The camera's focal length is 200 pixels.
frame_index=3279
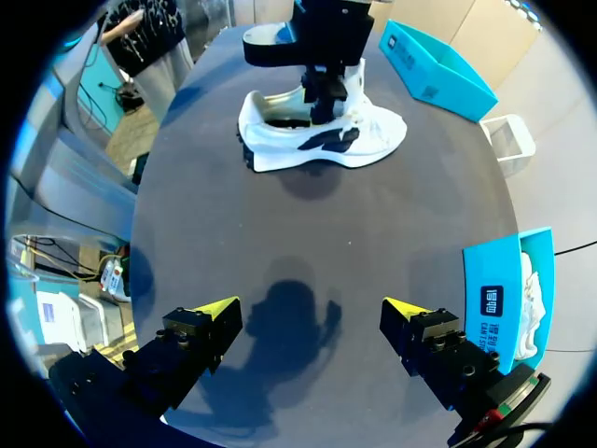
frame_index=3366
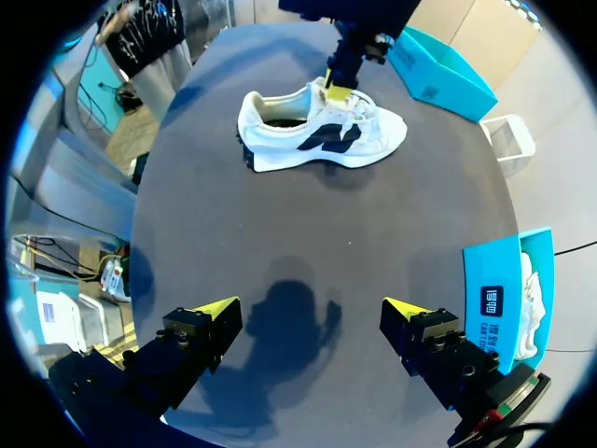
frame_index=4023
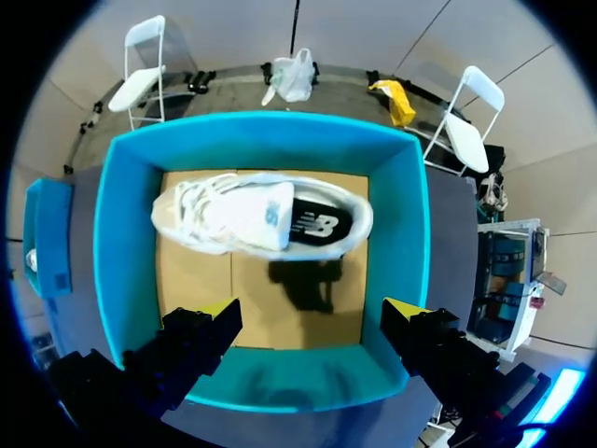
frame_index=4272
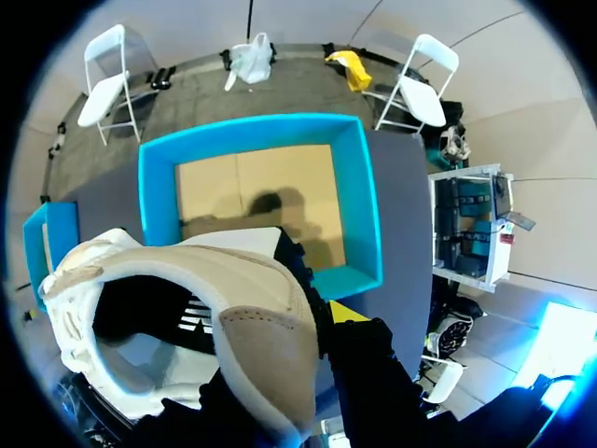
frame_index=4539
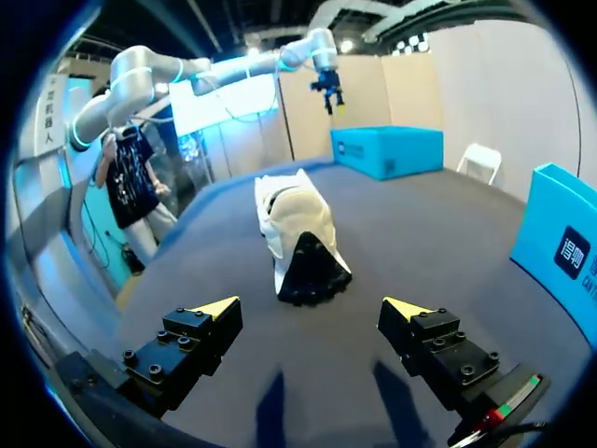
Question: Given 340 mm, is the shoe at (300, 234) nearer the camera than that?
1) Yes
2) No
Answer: 1

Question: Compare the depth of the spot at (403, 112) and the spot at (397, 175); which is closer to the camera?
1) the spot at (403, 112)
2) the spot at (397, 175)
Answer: 2

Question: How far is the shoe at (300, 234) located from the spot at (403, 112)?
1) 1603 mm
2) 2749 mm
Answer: 2

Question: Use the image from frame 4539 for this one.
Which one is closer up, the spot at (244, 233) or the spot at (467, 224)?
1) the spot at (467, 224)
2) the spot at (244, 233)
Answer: 1

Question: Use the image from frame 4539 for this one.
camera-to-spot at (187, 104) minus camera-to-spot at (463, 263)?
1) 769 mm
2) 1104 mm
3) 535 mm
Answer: 2

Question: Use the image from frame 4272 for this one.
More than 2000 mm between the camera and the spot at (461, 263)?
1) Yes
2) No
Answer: 2

